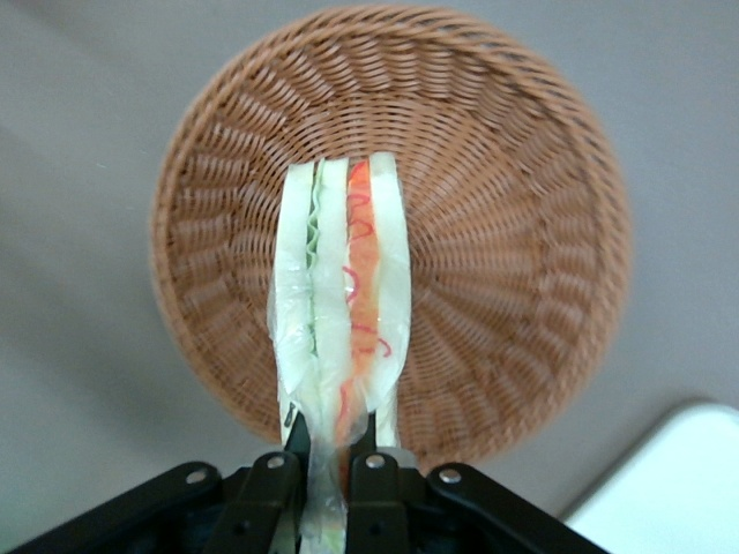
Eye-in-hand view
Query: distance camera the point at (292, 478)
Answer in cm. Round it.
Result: Around 11 cm.
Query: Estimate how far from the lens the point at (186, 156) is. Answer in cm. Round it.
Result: Around 27 cm.
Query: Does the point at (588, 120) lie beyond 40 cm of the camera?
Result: No.
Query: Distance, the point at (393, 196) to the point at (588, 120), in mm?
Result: Around 139 mm.
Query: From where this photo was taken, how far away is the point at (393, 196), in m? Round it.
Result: Around 0.16 m.
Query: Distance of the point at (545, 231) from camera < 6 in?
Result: No.
